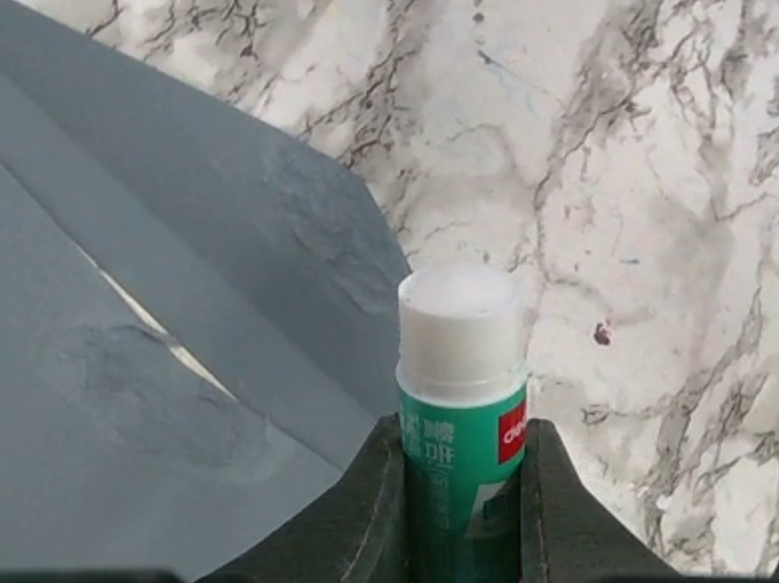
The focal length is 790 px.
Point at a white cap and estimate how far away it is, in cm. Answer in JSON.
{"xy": [459, 309], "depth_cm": 10.0}
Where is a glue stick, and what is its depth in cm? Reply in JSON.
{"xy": [459, 373], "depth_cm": 10.3}
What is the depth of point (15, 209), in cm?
22.8
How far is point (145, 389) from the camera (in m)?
0.24
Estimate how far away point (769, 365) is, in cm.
37.6
